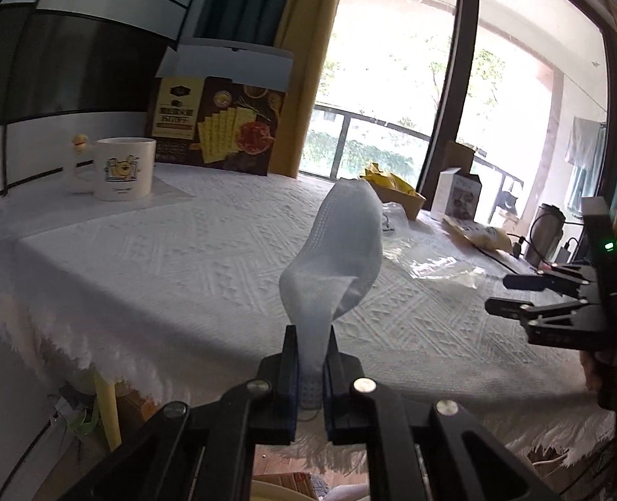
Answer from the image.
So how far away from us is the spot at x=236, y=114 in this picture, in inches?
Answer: 21.9 in.
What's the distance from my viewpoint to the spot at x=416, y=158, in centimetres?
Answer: 213.2 cm.
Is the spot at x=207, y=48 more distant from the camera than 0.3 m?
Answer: Yes.
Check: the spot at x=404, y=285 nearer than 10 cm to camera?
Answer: No.
